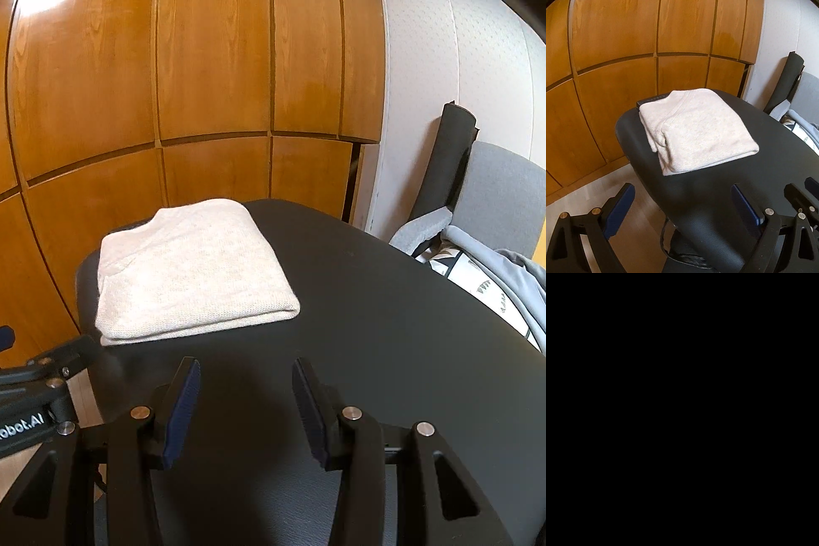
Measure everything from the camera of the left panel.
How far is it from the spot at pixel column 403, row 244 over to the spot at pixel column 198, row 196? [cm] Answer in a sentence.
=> The straight-line distance between the spot at pixel column 403, row 244 and the spot at pixel column 198, row 196 is 60.9 cm.
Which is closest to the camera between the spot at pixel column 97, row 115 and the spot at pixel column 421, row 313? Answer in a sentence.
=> Between the spot at pixel column 97, row 115 and the spot at pixel column 421, row 313, the one closer to the camera is the spot at pixel column 421, row 313.
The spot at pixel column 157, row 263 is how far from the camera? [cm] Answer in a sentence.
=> From where the picture was taken, the spot at pixel column 157, row 263 is about 30.5 cm away.
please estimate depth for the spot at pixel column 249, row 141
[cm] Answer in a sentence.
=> The image puts the spot at pixel column 249, row 141 at a depth of 76.5 cm.
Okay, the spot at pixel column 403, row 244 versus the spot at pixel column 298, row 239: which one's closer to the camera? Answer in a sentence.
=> Comparing the spot at pixel column 403, row 244 and the spot at pixel column 298, row 239, the smaller distance from the camera belongs to the spot at pixel column 298, row 239.
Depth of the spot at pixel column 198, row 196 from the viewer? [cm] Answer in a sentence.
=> From the lens, the spot at pixel column 198, row 196 is about 75.7 cm away.
